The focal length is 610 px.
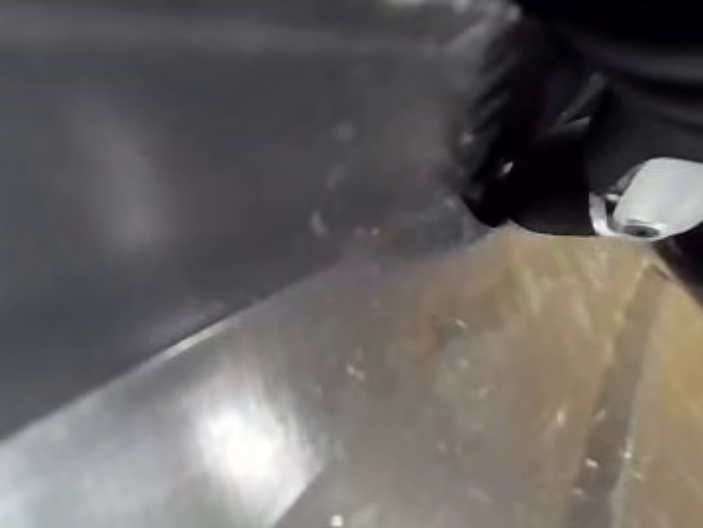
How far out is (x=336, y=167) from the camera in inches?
4.03

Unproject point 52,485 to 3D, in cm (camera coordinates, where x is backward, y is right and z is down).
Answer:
(-7.7, -4.0, 2.9)

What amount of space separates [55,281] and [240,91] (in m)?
0.04

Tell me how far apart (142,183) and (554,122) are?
7.5cm

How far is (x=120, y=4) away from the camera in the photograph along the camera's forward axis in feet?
0.23

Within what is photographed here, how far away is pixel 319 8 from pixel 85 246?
45 millimetres

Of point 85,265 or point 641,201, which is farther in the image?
point 641,201

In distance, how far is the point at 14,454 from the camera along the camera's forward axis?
0.08 metres

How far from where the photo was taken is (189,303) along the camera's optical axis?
9.3 cm

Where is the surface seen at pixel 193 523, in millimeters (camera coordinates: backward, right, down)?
(-85, -23, 37)

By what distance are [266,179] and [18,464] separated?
0.173 feet

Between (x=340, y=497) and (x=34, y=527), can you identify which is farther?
(x=340, y=497)

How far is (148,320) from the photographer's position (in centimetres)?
8.8

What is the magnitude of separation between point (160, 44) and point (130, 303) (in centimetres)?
3.5

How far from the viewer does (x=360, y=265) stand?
4.65 inches

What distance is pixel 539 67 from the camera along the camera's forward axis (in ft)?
0.35

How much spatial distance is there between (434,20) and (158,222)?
0.05m

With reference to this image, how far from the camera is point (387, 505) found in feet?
0.33

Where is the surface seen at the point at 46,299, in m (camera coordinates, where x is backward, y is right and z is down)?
(-0.075, -0.039, 0.005)

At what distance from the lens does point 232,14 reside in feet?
0.26

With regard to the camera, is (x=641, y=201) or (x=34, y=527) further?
(x=641, y=201)
